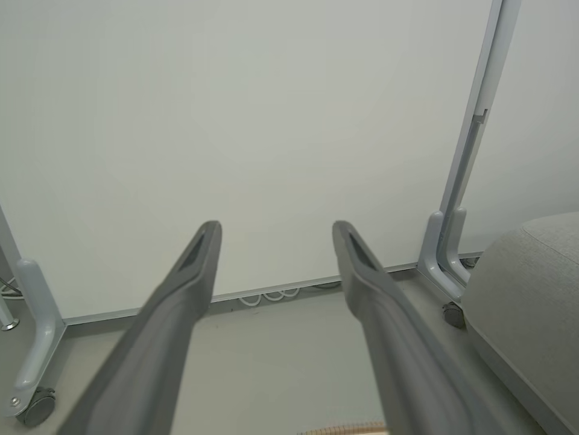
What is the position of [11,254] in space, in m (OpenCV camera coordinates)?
(-0.537, 0.071, 0.548)

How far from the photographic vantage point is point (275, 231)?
680mm

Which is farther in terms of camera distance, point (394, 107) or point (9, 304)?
point (9, 304)

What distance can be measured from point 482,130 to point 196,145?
665mm

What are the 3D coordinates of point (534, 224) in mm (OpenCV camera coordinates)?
(453, 13, 543)

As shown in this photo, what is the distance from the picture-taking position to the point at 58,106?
1.511 ft

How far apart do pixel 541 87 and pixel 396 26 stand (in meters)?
0.441

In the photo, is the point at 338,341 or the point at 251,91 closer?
the point at 251,91

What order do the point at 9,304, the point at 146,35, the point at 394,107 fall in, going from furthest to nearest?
the point at 9,304 → the point at 394,107 → the point at 146,35

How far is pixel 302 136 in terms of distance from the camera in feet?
1.943

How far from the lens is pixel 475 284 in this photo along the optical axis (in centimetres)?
60.4

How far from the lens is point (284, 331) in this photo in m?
0.731

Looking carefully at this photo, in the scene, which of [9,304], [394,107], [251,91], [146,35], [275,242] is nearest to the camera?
[146,35]

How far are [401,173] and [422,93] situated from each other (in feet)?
0.581

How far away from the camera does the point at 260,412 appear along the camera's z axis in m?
0.561

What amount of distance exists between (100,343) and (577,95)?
1.338m

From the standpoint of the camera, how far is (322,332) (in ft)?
2.406

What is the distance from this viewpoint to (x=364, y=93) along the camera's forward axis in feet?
1.921

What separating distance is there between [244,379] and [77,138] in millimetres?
559

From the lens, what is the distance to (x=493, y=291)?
1.823 ft

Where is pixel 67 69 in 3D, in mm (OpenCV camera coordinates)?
(-348, -233, 441)

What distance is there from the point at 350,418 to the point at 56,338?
61.8 centimetres

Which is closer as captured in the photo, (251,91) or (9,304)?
(251,91)
